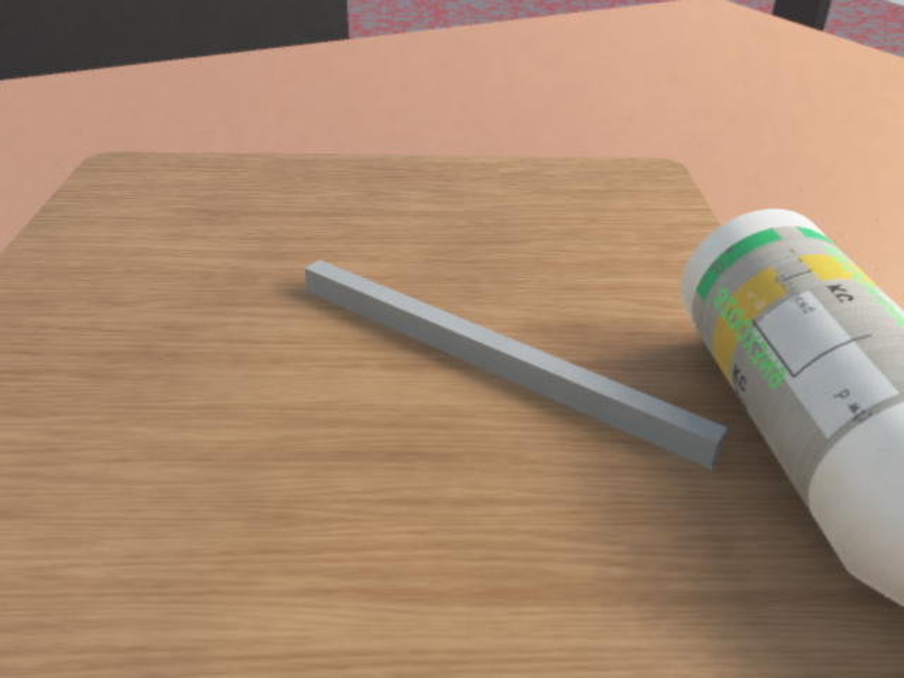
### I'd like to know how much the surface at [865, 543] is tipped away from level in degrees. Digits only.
89

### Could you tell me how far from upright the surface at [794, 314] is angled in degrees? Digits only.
53

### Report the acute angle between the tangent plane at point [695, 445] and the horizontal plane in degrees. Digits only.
90

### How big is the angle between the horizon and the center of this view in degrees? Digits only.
36

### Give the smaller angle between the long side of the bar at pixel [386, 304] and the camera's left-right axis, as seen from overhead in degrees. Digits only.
35

